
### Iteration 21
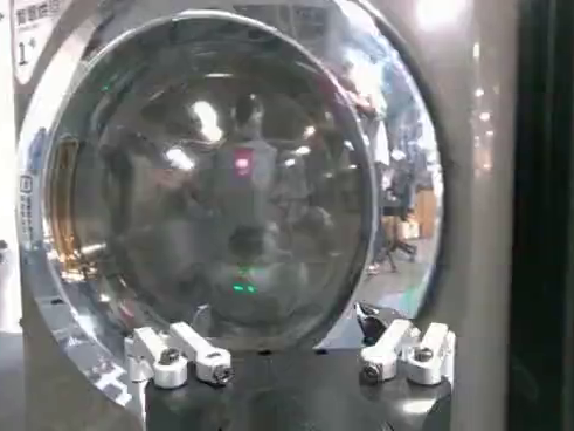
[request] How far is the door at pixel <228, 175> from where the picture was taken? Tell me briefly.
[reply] Somewhere near 502 mm.
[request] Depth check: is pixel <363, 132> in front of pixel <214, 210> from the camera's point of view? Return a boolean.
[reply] true
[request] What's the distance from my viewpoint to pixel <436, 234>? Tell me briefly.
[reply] Looks like 415 mm.

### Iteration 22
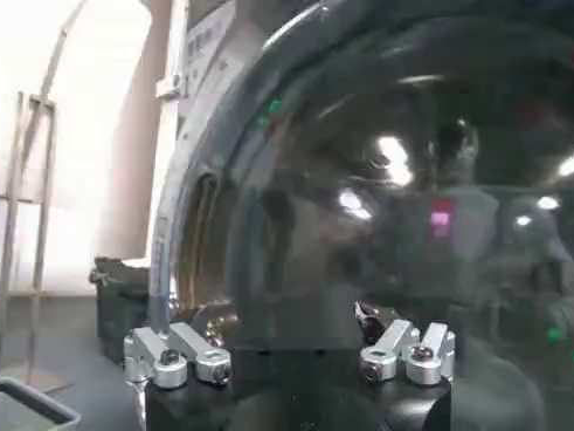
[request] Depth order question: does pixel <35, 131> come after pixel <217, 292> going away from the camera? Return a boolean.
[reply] true
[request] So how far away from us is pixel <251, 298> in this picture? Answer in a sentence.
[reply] I'd say 428 mm.
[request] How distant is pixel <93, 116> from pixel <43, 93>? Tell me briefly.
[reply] Best guess: 201 mm.
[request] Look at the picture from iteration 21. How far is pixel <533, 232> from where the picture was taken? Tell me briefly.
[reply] 431 mm from the camera.
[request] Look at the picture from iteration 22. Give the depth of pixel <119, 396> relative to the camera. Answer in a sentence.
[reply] It's 1348 mm away.
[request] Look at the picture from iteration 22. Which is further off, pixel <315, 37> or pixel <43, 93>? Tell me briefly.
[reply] Probably pixel <43, 93>.
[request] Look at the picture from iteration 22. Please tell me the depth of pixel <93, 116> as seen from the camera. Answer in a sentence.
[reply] Its depth is about 1528 mm.
